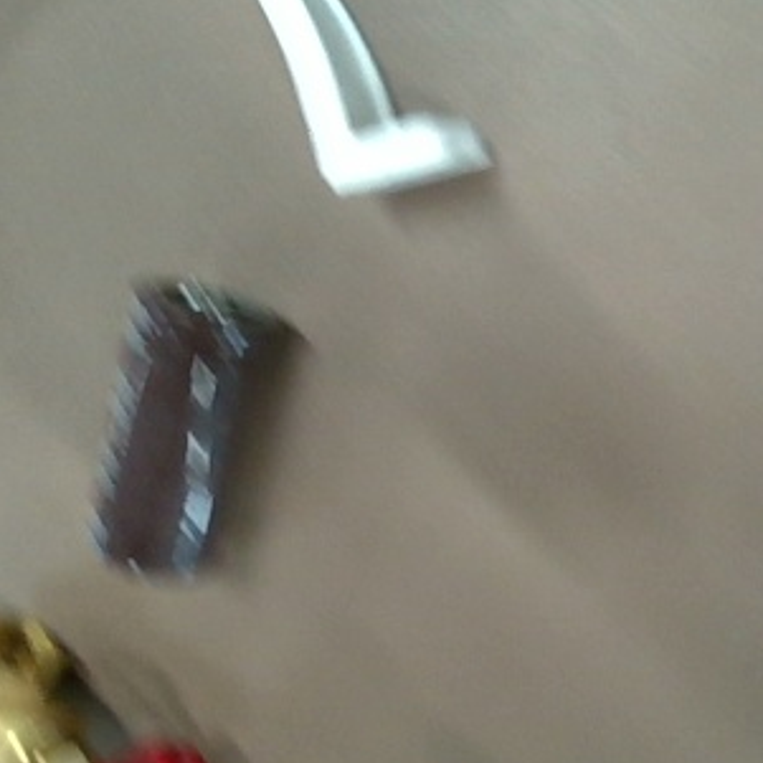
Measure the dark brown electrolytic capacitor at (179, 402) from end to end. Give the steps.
Physical span ≈ 6.4 cm
Edges: (126, 566), (216, 292)
Span in the image = √((216 − 126)² + (566 − 292)²) = 288 px
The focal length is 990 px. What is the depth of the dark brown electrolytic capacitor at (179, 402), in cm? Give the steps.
Depth = focal length × physical span ÷ span in the image = 990 × 6.4 ÷ 288 = 22.0 cm
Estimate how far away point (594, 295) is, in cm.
20.8
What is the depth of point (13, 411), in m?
0.247
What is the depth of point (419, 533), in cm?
23.0
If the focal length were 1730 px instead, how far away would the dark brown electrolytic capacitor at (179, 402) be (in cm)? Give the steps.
Depth = focal length × physical span ÷ span in the image = 1730 × 6.4 ÷ 288 = 38.4 cm
